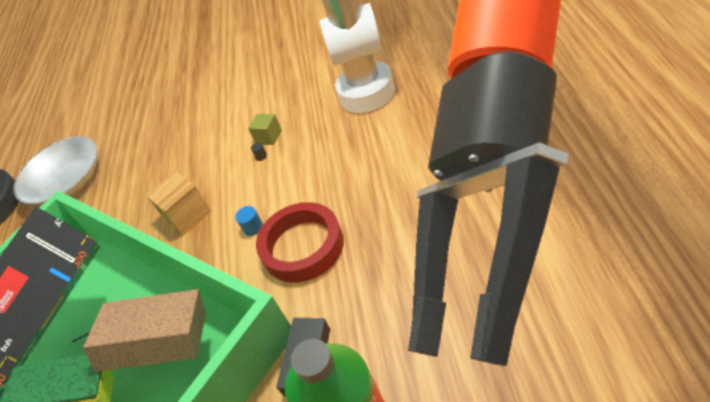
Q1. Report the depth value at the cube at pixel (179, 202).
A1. 71.6 centimeters

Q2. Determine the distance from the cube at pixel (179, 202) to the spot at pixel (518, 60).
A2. 51.6 centimeters

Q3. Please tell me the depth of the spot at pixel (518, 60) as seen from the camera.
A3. 31.0 centimeters

